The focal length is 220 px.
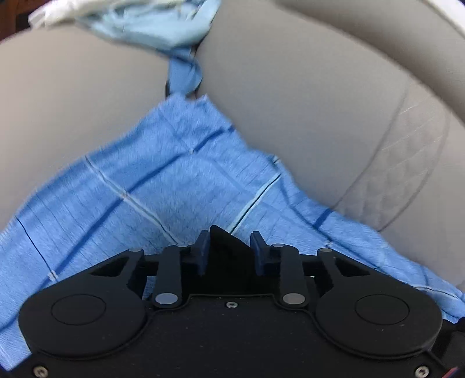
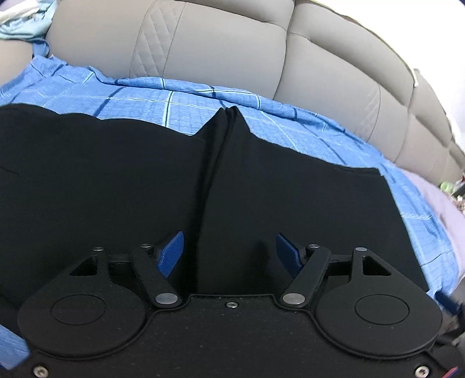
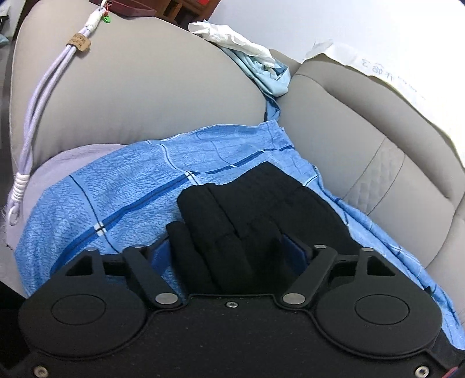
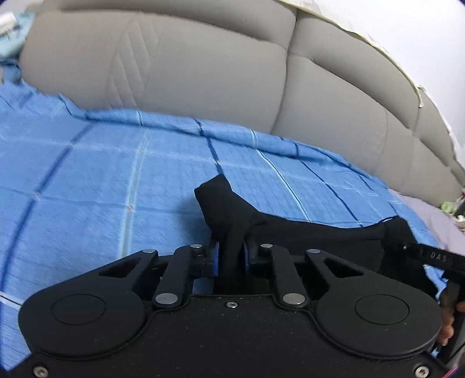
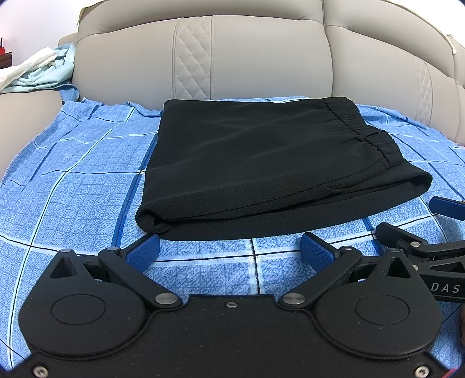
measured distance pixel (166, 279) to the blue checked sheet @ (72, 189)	6.2 inches
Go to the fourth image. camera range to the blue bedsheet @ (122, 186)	7.5 inches
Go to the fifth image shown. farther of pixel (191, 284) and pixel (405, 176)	pixel (405, 176)
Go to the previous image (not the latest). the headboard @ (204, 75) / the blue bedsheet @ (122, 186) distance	11.3 inches
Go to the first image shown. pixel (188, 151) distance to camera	10.3 inches
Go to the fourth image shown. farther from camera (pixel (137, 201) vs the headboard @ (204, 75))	the headboard @ (204, 75)
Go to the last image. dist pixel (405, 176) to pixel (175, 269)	9.6 inches
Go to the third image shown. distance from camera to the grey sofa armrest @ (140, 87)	8.9 inches
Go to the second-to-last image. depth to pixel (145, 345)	1.6 inches
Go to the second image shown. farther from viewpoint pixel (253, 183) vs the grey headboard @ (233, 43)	the grey headboard @ (233, 43)
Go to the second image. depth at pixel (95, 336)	1.5 inches
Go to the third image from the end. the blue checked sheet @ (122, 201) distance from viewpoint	6.1 inches
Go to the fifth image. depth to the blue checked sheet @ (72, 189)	7.6 inches
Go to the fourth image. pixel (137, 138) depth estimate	11.0 inches
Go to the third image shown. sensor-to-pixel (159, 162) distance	8.3 inches
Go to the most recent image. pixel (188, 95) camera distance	16.8 inches
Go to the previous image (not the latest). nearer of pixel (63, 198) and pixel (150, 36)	pixel (63, 198)
